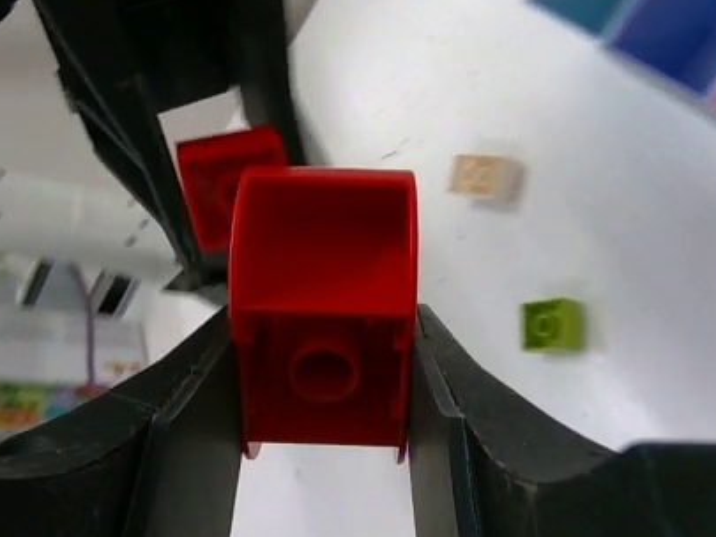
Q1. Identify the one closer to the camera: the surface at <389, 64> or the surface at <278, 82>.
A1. The surface at <278, 82>.

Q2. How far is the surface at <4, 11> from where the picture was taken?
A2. 291 mm.

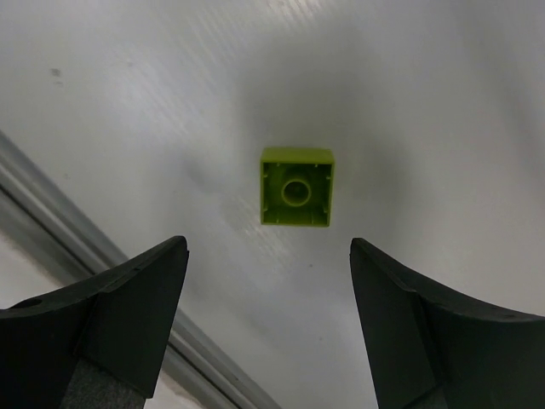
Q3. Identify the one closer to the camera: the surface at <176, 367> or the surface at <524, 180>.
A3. The surface at <524, 180>.

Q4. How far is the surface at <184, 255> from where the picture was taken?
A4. 149 mm.

